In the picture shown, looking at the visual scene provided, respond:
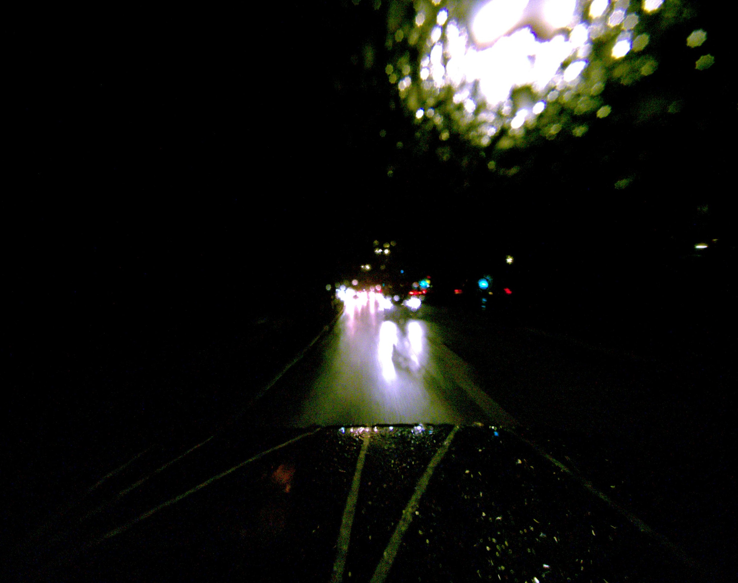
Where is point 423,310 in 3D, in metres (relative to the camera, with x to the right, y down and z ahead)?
(3.72, 1.16, 18.19)

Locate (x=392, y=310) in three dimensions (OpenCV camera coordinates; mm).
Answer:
(1252, 960, 14981)

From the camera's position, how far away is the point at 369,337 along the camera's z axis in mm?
8909

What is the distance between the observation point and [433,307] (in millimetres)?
20491

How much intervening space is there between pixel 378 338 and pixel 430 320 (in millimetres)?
5439

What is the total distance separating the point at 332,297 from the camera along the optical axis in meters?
23.5

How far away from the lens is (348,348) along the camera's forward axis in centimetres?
741

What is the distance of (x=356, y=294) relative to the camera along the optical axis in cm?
4546

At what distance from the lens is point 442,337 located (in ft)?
28.3

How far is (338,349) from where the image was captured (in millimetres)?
7337

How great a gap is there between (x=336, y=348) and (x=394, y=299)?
7860 mm

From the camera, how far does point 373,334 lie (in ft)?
31.3

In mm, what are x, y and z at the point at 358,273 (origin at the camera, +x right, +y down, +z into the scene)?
(-3188, -5544, 69617)

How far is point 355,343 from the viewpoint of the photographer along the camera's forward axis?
8071 millimetres
